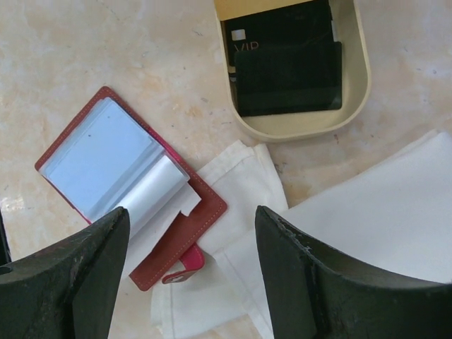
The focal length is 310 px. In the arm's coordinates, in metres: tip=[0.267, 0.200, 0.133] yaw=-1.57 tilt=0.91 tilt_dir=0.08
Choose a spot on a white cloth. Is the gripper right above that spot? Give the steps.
White cloth: pixel (196, 304)
Going straight down, the gripper lands at: (206, 201)
Error right in the picture ≈ -0.008 m
Error up in the picture ≈ -0.083 m
Picture right, in the arm's axes = (cos(yaw), sin(yaw)) = (cos(-1.57), sin(-1.57)) = (0.001, -1.000)
Picture up, in the arm's axes = (-sin(yaw), cos(yaw)) = (1.000, 0.001)
Move = error right · picture right + error up · picture up = -0.008 · (0.001, -1.000) + (-0.083) · (1.000, 0.001) = (-0.083, 0.008) m
Goal = tip + move = (0.267, 0.200) + (-0.083, 0.008) = (0.184, 0.208) m
Distance to move = √((-0.083)² + 0.008²) = 0.083 m
Lined up (within 0.02 m)? 0.083 ≥ 0.02, so no
